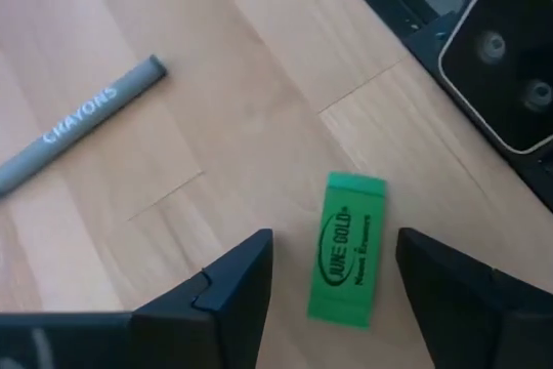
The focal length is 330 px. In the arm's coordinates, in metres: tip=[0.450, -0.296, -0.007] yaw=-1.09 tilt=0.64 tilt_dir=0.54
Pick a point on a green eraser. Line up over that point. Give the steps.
Green eraser: at (348, 249)
Where the gripper would land: (338, 245)
Error right in the picture ≈ 0.003 m
Error up in the picture ≈ -0.003 m
Picture right, in the arm's axes = (cos(yaw), sin(yaw)) = (cos(-1.09), sin(-1.09)) = (0.462, -0.887)
Picture up, in the arm's axes = (-sin(yaw), cos(yaw)) = (0.887, 0.462)
Move = error right × picture right + error up × picture up = 0.003 × (0.462, -0.887) + (-0.003) × (0.887, 0.462) = (-0.001, -0.004) m
New position = tip + move = (0.450, -0.296) + (-0.001, -0.004) = (0.449, -0.300) m
Length of the move = √((-0.001)² + (-0.004)²) = 0.004 m
Already lined up (within 0.02 m)? 0.004 < 0.02, so yes
